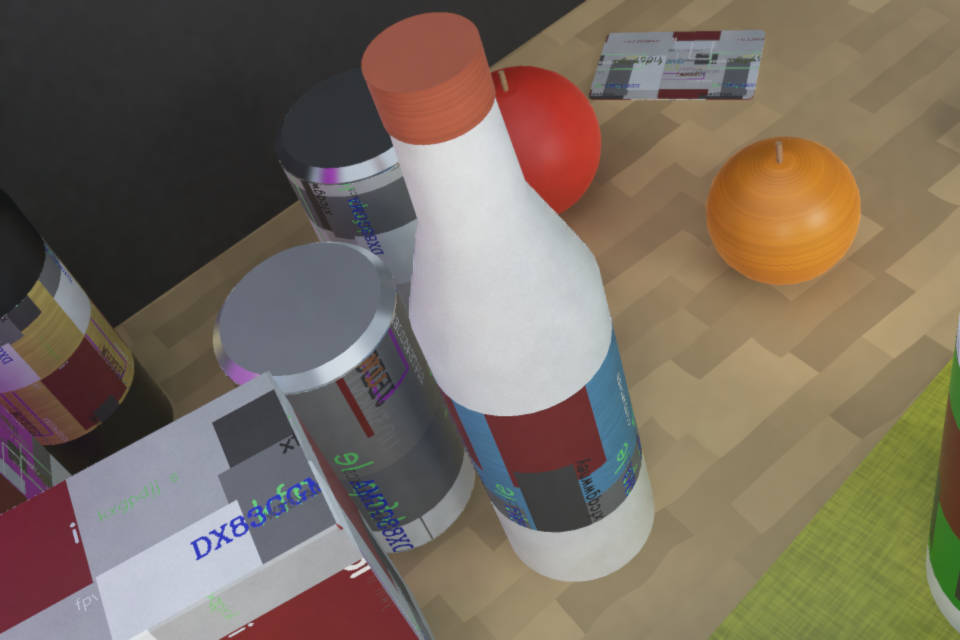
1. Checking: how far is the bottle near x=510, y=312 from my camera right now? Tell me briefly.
Estimated at 31.8 centimetres.
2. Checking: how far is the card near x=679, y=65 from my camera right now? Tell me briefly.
Estimated at 60.1 centimetres.
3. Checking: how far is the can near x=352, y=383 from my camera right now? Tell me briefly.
Estimated at 37.3 centimetres.
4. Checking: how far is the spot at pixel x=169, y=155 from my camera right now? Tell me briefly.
Estimated at 54.4 centimetres.
